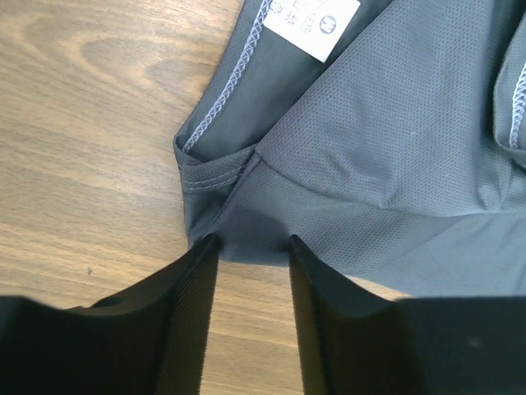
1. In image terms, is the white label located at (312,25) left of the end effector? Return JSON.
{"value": false}
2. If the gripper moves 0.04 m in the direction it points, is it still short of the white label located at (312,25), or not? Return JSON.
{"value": true}
